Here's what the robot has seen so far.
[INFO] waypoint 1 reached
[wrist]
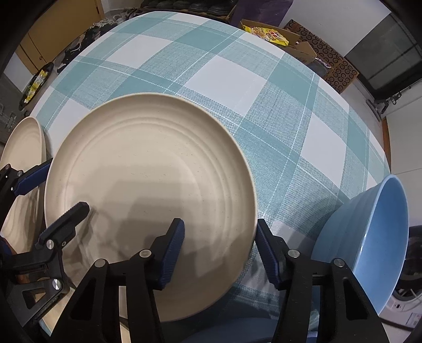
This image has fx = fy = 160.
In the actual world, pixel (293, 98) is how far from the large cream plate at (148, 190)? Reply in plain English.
It's about 20 centimeters.
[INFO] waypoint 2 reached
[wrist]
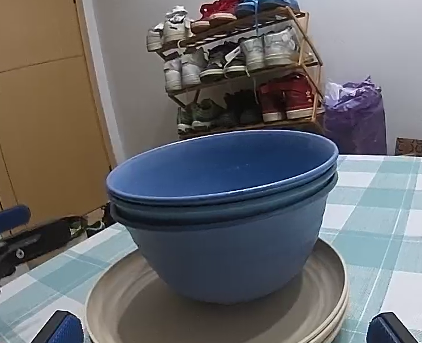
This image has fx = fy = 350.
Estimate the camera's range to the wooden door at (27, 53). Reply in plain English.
Around 186 centimeters.
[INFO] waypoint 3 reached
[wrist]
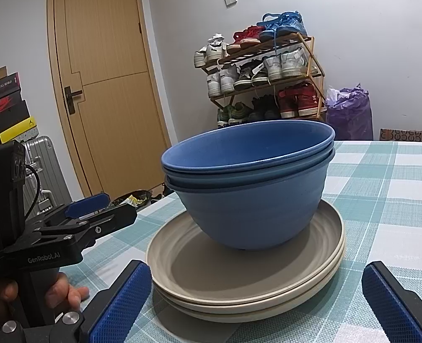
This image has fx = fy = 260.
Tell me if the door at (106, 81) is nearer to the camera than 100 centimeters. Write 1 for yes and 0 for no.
0
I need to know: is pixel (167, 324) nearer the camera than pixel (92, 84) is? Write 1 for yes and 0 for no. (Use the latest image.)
1
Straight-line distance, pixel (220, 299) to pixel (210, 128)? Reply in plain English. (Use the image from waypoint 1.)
~16 centimeters
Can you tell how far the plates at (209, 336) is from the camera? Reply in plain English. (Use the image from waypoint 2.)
Close to 22 centimeters.
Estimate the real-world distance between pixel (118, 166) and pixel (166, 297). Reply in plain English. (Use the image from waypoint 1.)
Approximately 12 centimeters.
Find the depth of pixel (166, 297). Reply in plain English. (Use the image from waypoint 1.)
11 centimeters.
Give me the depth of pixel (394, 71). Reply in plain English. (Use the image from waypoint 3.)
I'd say 100 centimeters.
